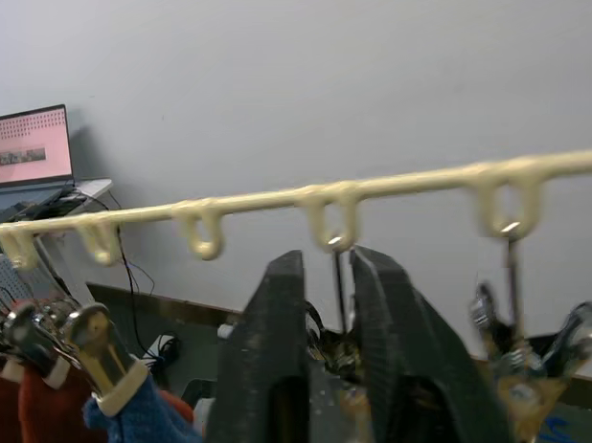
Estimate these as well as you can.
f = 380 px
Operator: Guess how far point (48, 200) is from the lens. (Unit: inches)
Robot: Around 37.6 in.
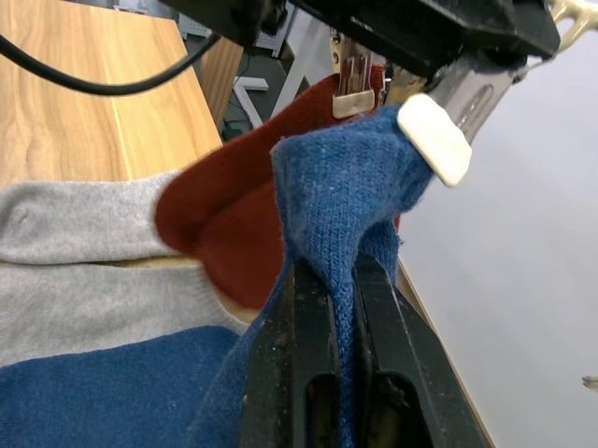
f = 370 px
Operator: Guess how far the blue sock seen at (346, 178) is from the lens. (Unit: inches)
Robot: Around 3.0 in.
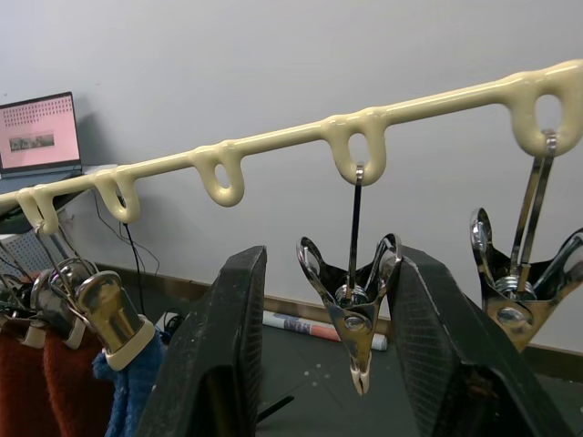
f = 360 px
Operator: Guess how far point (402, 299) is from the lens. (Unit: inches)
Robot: Around 3.5 in.
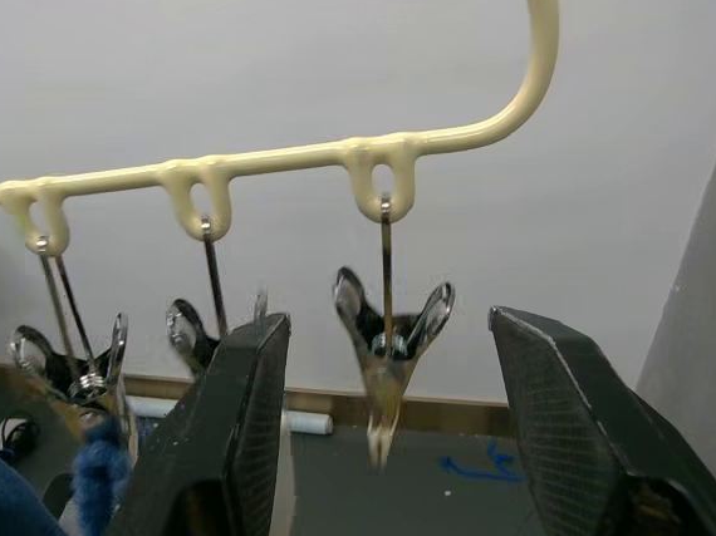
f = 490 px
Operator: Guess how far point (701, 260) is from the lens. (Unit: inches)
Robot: Around 27.1 in.
